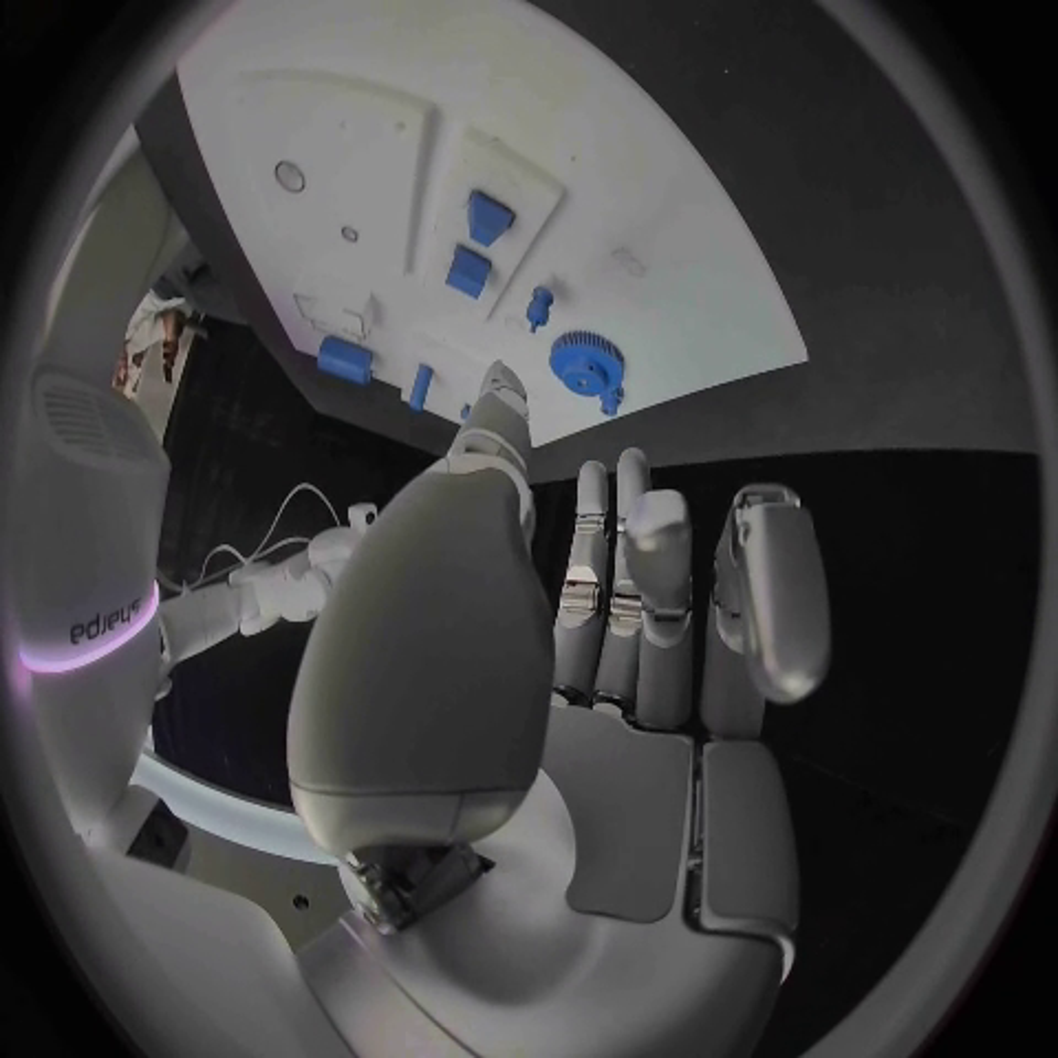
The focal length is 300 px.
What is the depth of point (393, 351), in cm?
27.5
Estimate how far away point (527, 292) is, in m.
0.17
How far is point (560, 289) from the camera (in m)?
0.16
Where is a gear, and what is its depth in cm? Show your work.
Position in the image: (583, 360)
Edges: (556, 342), (622, 387)
Span in pixels = √((622 − 556)² + (387 − 342)²) = 80 px
Physical span ≈ 5.7 cm
Distance from the camera = focal length × physical span / span in pixels = 300 × 5.7 / 80 = 21.4 cm
